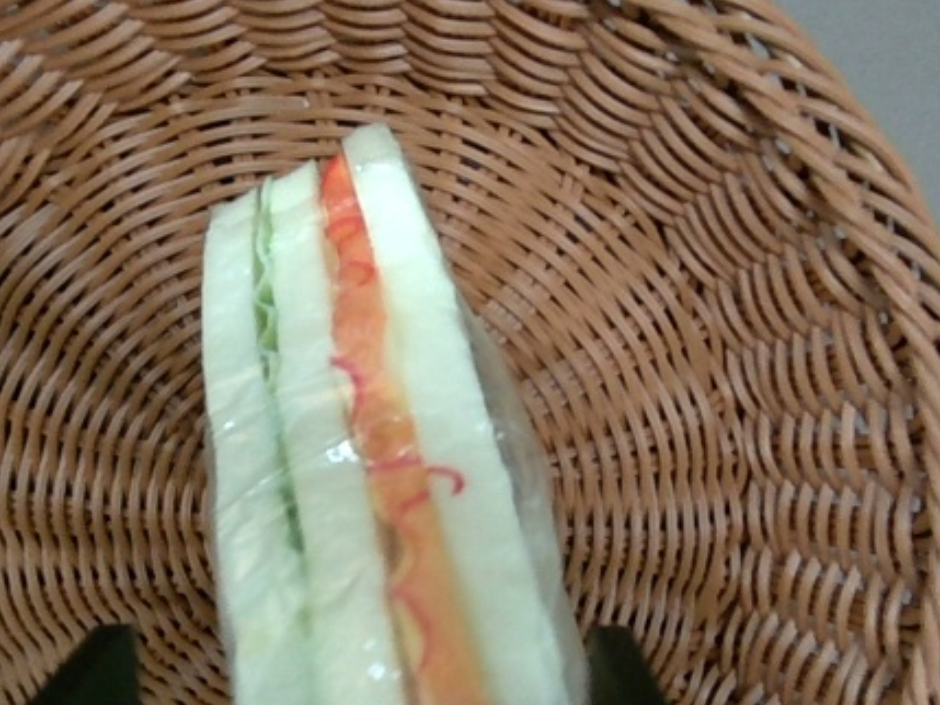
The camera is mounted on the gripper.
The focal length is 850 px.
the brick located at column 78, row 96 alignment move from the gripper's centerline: can't see any brick
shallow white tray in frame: false
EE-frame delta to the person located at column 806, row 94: no person in view
